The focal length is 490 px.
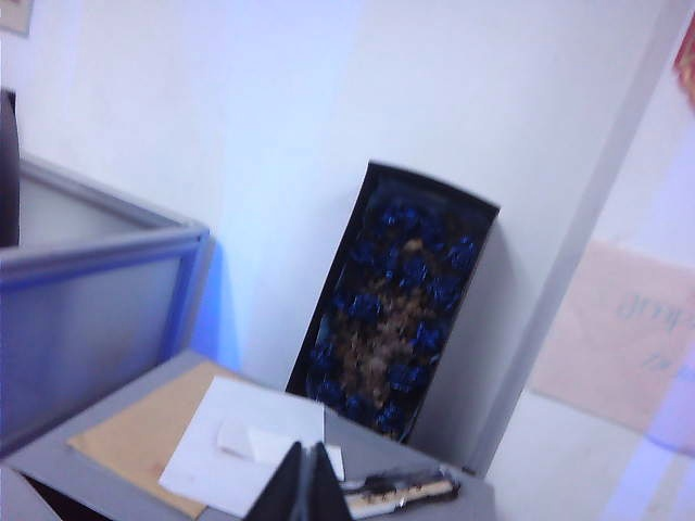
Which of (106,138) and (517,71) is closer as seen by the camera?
(517,71)

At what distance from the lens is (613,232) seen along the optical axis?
1.985 feet

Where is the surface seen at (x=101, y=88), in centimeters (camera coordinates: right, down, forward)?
(-50.9, -34.4, 100.3)

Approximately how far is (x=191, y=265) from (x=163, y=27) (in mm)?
455

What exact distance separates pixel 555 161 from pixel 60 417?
87.0cm

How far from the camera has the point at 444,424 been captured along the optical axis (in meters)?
0.899

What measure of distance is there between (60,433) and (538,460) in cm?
57.2

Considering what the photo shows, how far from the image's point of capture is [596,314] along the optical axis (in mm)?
622

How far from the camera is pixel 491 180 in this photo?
81.5 cm

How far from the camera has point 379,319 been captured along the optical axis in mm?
799

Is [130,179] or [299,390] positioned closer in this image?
[299,390]

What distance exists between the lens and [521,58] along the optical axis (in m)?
0.773

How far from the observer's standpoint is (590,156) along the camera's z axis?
76.9cm

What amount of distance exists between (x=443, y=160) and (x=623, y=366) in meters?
0.412

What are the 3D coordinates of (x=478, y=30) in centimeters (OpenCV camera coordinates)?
(19.7, -36.0, 78.5)

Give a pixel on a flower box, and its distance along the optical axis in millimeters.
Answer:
(396,305), 800 millimeters

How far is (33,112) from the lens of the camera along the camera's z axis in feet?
3.490
